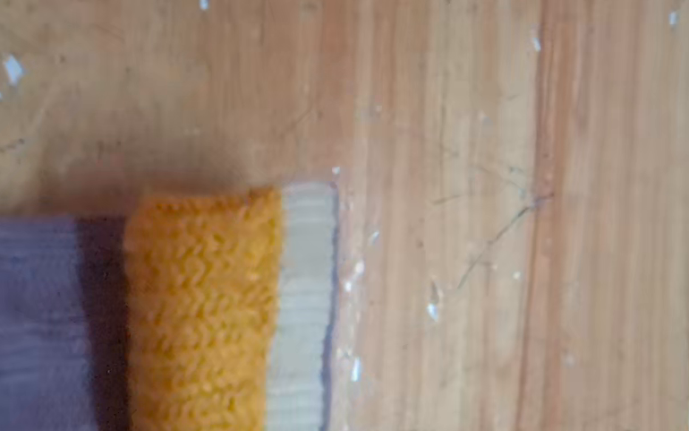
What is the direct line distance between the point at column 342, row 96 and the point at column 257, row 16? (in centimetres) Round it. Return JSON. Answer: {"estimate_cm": 2}
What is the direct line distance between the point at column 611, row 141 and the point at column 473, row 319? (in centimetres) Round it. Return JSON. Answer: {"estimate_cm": 6}
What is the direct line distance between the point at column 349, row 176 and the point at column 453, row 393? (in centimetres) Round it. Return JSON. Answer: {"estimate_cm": 5}
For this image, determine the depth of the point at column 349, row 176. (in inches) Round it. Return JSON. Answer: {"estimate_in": 5}
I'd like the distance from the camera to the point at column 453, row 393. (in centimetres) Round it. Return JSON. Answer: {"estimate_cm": 13}
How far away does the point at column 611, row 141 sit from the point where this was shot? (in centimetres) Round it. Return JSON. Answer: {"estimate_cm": 17}
